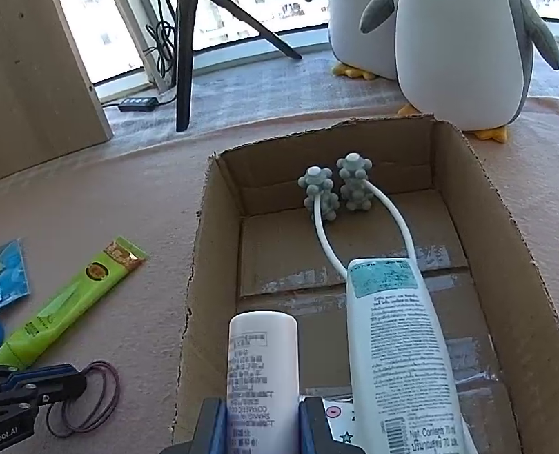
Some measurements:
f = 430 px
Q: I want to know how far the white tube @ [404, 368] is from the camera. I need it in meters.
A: roughly 0.167 m
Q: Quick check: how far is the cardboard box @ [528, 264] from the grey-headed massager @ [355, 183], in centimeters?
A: roughly 13.3 cm
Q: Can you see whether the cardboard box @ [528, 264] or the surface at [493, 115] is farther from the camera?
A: the surface at [493, 115]
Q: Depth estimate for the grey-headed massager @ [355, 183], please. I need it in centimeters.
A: roughly 28.6 cm
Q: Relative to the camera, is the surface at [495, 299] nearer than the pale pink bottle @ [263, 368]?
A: no
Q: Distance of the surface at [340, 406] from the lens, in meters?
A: roughly 0.182 m
